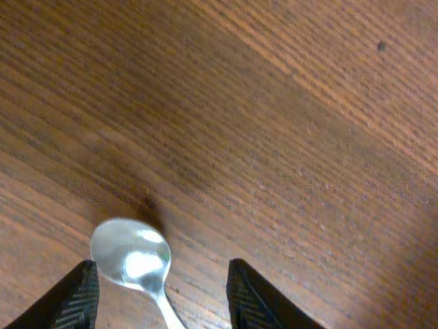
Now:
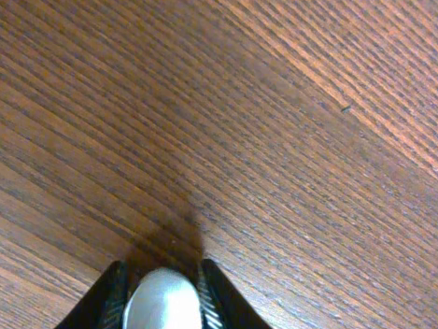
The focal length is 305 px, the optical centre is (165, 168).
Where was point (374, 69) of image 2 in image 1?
[311, 42]
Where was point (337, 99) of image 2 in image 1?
[281, 68]
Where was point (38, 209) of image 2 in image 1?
[35, 167]
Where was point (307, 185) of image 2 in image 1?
[259, 142]
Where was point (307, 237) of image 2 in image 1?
[261, 187]
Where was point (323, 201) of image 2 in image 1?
[274, 156]
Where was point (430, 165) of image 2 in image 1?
[365, 123]
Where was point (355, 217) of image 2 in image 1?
[302, 169]
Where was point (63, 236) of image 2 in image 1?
[56, 190]
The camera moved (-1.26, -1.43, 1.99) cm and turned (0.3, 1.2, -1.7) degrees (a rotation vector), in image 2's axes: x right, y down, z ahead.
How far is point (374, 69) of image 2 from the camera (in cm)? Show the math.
Same point in image 1: (311, 42)
Lens distortion: small
With the camera's turn undone = (311, 42) rotated by (-0.3, -1.2, 1.7) degrees = (307, 49)
Parallax in x = 307 - 374 = -67 px
Pixels from centre = 307 - 165 = 142 px
Depth = (focal length * move right - pixels from centre * move ahead) / parallax = (305 * (-1.26) - 142 * 1.99) / (-67) = (-384.3 - 282.58) / (-67) = -666.88 / (-67) = 10.0 cm
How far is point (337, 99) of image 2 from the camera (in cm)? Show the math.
Same point in image 1: (281, 68)
Lens distortion: small
With the camera's turn undone = (281, 68) rotated by (-0.3, -1.2, 1.7) degrees = (276, 74)
Parallax in x = 276 - 337 = -61 px
Pixels from centre = 276 - 165 = 111 px
Depth = (focal length * move right - pixels from centre * move ahead) / parallax = (305 * (-1.26) - 111 * 1.99) / (-61) = (-384.3 - 220.89) / (-61) = -605.19 / (-61) = 9.9 cm
